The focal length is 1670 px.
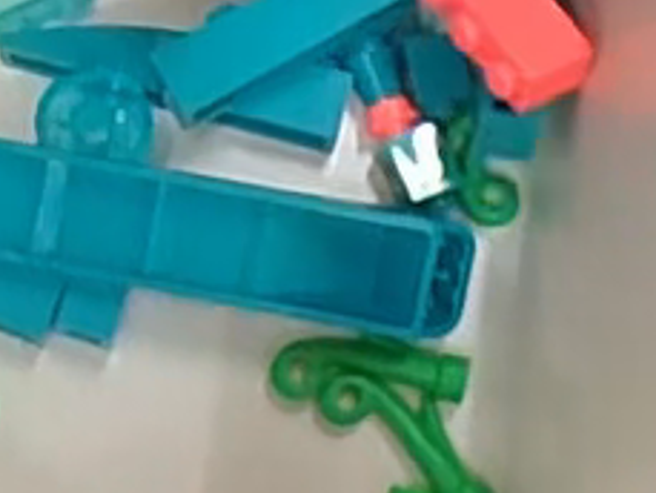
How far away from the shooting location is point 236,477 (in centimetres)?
22.0

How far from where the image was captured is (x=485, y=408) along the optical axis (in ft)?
0.738

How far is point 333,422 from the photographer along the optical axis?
0.221 metres

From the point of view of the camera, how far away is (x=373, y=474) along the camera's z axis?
220 millimetres

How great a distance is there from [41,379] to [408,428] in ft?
0.160

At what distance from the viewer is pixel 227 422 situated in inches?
8.73

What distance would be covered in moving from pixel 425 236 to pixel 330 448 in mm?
31

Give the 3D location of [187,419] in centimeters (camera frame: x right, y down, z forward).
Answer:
(-1.9, 2.3, 22.1)

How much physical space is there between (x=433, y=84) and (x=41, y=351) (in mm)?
64

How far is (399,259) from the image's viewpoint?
0.214 m

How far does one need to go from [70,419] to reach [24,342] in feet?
0.039

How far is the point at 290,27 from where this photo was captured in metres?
0.221

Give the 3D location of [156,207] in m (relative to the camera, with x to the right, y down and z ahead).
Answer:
(-0.022, -0.005, 0.211)

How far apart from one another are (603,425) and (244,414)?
0.155 ft

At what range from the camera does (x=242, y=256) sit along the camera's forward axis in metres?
0.213

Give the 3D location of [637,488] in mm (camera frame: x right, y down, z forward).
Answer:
(40, 31, 223)

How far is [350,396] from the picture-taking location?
8.72 inches
